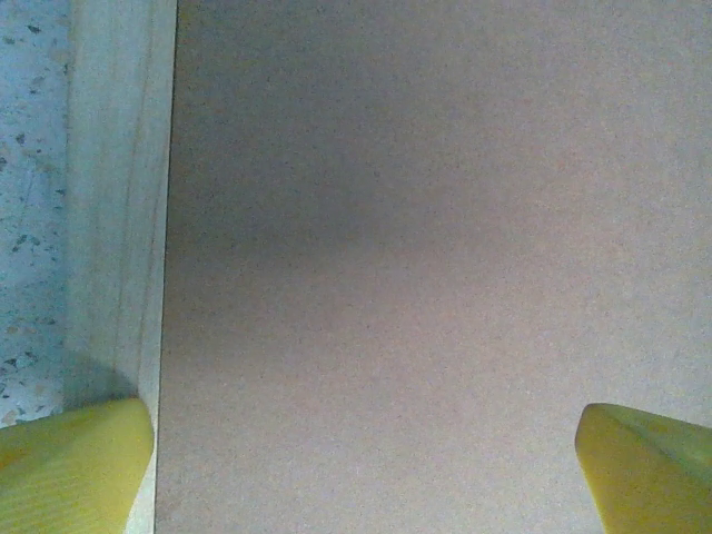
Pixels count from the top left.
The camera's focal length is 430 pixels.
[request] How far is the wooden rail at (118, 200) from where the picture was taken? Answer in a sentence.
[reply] The camera is 10.5 centimeters from the wooden rail at (118, 200).
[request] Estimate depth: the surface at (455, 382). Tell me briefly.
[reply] 14.6 centimeters.
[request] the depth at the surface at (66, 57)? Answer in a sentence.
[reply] That's 9.8 centimeters.
